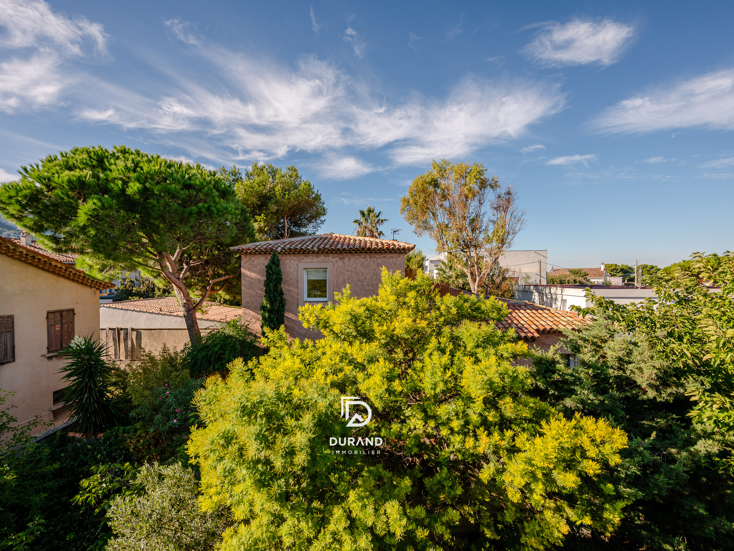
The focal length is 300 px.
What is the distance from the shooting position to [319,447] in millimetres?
4338

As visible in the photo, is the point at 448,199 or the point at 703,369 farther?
the point at 448,199

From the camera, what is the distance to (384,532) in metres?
4.44

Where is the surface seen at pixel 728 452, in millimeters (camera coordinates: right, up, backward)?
(8381, -4114, -7233)

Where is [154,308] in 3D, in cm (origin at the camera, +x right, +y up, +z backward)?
(-1392, -213, -1884)

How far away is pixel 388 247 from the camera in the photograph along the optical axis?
14081 mm

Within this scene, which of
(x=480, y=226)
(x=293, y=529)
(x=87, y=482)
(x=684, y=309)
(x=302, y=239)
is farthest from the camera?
(x=480, y=226)

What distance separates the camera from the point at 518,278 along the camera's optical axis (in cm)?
3671

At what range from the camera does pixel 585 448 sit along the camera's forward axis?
5186 millimetres

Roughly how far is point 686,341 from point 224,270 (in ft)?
62.2

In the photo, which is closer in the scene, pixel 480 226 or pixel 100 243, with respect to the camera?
pixel 100 243

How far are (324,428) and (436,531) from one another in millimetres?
2918

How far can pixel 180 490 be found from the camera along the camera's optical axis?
5.67 meters

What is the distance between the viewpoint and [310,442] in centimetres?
422

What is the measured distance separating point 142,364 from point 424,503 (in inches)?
419

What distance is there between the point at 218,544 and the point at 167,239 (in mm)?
12205

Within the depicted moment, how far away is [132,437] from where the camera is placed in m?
7.74

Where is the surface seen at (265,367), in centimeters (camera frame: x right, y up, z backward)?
(-224, -201, -641)

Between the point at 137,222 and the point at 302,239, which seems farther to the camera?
the point at 302,239

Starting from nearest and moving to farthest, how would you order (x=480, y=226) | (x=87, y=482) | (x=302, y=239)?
(x=87, y=482) < (x=302, y=239) < (x=480, y=226)

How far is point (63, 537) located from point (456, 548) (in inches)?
332

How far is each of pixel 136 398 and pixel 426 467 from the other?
8558 mm

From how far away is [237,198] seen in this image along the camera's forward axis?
49.4 ft
